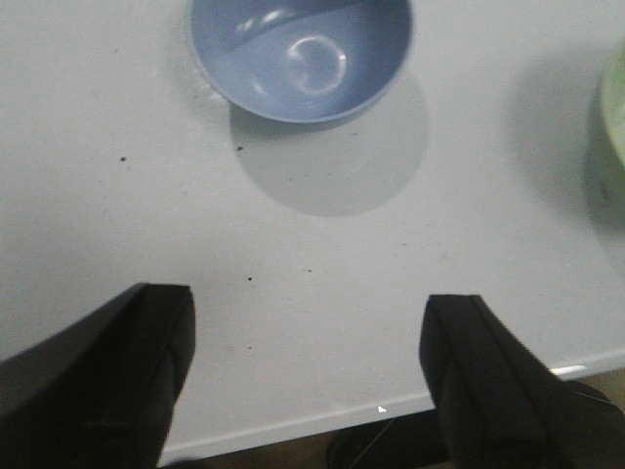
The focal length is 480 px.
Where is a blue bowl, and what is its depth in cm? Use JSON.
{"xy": [291, 61], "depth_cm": 34.2}
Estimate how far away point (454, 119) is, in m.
0.327
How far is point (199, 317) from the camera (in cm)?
29.9
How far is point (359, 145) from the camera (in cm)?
32.5
